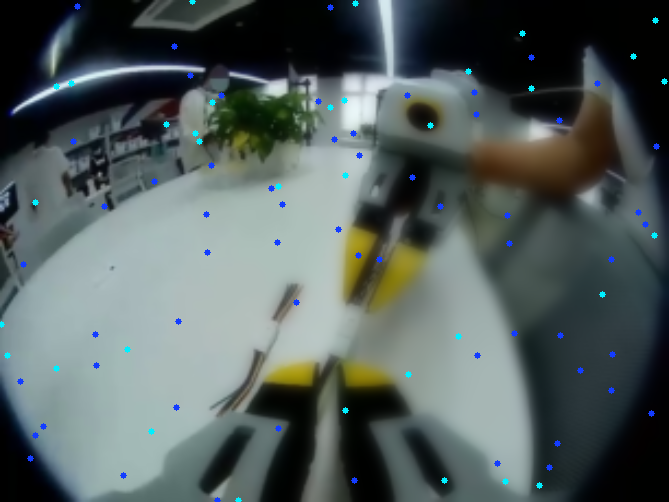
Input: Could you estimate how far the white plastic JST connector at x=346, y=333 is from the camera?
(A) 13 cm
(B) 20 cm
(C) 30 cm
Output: (A) 13 cm
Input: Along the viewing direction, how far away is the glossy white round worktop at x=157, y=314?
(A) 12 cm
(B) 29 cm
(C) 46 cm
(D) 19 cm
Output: (D) 19 cm
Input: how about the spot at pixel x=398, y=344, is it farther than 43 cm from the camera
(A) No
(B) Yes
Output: (A) No
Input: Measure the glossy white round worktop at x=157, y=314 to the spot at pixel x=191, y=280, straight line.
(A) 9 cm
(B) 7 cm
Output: (B) 7 cm
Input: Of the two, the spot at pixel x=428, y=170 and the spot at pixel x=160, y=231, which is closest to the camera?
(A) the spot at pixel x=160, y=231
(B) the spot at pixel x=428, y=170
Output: (B) the spot at pixel x=428, y=170
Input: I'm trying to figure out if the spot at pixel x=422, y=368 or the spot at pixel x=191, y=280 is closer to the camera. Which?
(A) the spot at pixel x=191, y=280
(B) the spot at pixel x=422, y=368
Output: (B) the spot at pixel x=422, y=368
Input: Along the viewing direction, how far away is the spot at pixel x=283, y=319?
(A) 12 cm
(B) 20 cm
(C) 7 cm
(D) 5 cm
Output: (B) 20 cm
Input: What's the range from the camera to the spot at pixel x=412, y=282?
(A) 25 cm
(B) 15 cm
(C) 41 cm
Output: (A) 25 cm
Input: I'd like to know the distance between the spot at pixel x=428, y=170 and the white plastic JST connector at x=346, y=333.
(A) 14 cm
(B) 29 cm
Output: (A) 14 cm
